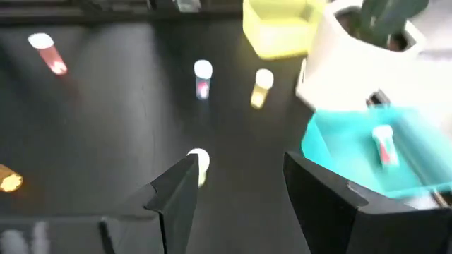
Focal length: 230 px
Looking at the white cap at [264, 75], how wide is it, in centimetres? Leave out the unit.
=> 2.7
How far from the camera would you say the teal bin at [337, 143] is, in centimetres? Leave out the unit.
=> 36.2
